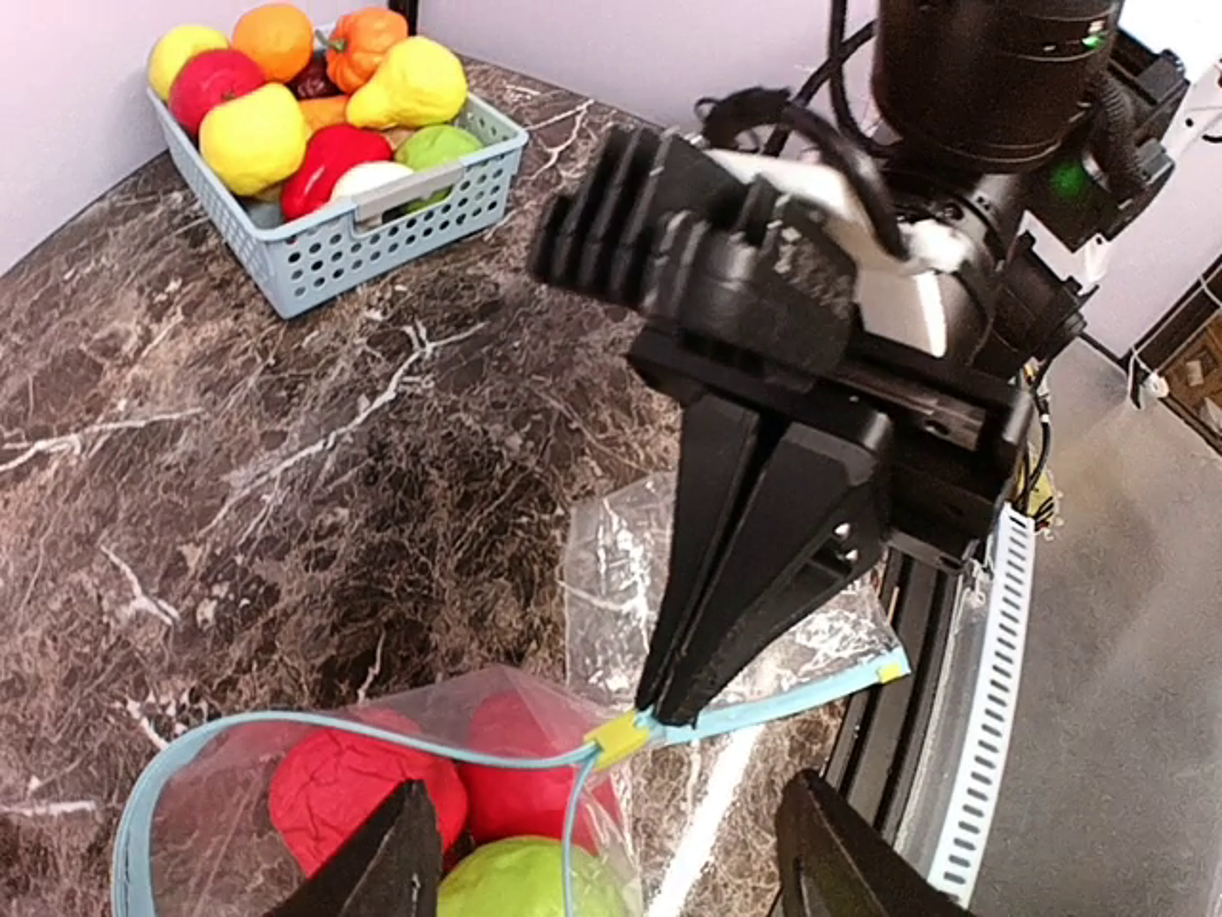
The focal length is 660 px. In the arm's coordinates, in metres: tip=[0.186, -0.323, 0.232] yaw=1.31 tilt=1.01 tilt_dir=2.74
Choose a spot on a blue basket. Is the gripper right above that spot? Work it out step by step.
Blue basket: at (363, 239)
Where the gripper would land: (517, 827)
Error right in the image ≈ -0.119 m
Error up in the image ≈ 0.331 m
Image right, in the arm's axes = (cos(yaw), sin(yaw)) = (cos(1.31), sin(1.31)) = (0.258, 0.966)
Image up, in the arm's axes = (-sin(yaw), cos(yaw)) = (-0.966, 0.258)
Move = error right × image right + error up × image up = -0.119 × (0.258, 0.966) + 0.331 × (-0.966, 0.258) = (-0.350, -0.030) m
New position = tip + move = (0.186, -0.323) + (-0.350, -0.030) = (-0.164, -0.353) m
Length of the move = √((-0.350)² + (-0.030)²) = 0.351 m
Lined up (within 0.02 m)? 0.351 ≥ 0.02, so no
